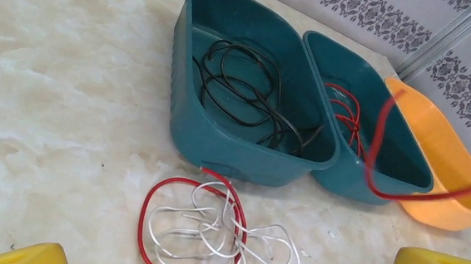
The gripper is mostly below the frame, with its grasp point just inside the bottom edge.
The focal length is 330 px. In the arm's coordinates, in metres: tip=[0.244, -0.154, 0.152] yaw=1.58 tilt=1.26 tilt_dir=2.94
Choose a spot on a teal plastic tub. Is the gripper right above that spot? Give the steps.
Teal plastic tub: pixel (217, 12)
Spot straight below the gripper: below the picture
Error right in the picture ≈ 0.038 m
Error up in the picture ≈ 0.359 m
Picture right, in the arm's axes = (cos(yaw), sin(yaw)) = (cos(1.58), sin(1.58)) = (-0.009, 1.000)
Picture up, in the arm's axes = (-sin(yaw), cos(yaw)) = (-1.000, -0.009)
Move = error right × picture right + error up × picture up = 0.038 × (-0.009, 1.000) + 0.359 × (-1.000, -0.009) = (-0.359, 0.035) m
New position = tip + move = (0.244, -0.154) + (-0.359, 0.035) = (-0.115, -0.119) m
Length of the move = √((-0.359)² + 0.035²) = 0.361 m
Lined up (within 0.02 m)? 0.361 ≥ 0.02, so no
